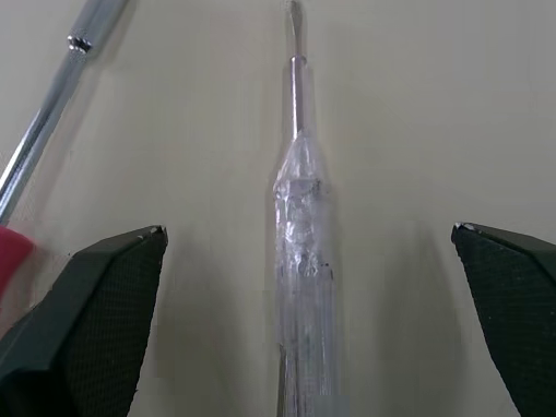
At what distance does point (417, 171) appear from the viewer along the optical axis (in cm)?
11.7

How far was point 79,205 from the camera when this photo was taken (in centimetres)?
11.4

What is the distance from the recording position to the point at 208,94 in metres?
0.125

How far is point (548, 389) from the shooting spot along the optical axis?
0.069m

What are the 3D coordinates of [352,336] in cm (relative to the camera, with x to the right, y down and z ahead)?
(1.8, 3.1, 10.3)

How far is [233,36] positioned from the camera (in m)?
0.132

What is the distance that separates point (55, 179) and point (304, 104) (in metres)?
0.072

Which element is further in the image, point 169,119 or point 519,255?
point 169,119

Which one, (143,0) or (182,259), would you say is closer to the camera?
(182,259)

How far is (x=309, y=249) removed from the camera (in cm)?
11.0

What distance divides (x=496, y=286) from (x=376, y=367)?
34 mm

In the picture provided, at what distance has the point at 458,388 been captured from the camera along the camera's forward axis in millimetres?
99

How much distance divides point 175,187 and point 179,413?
0.056 meters

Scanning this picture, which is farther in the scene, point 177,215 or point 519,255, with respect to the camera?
point 177,215

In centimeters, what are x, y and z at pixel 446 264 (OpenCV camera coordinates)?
(4.2, 1.4, 10.9)

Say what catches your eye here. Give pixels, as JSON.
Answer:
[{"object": "clear-handled screwdriver", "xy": [302, 301]}]

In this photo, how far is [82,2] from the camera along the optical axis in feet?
0.451
